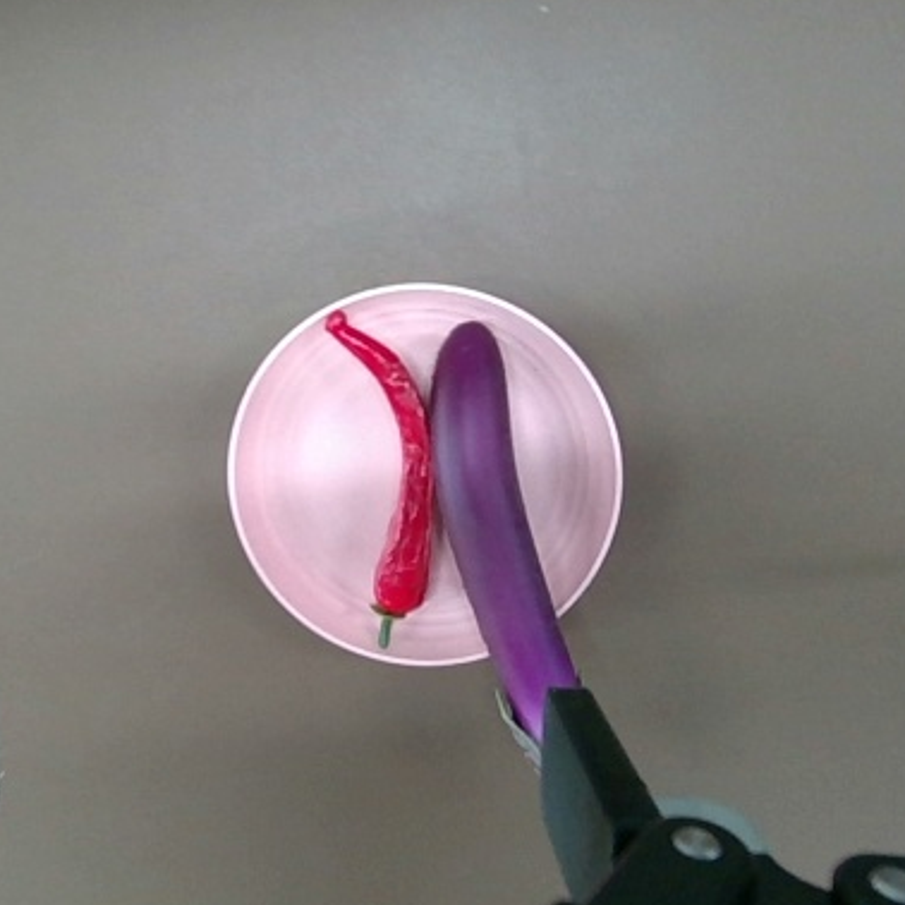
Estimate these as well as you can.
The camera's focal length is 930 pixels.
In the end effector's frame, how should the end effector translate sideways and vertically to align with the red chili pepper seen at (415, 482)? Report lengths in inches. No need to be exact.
2in right, 1in down
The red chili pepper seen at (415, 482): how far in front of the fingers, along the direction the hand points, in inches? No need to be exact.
12in
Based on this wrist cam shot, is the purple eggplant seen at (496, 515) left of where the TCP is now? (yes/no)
no
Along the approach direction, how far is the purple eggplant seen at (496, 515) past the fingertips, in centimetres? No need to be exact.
26cm
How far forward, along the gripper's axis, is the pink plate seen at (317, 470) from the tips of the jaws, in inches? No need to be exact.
13in
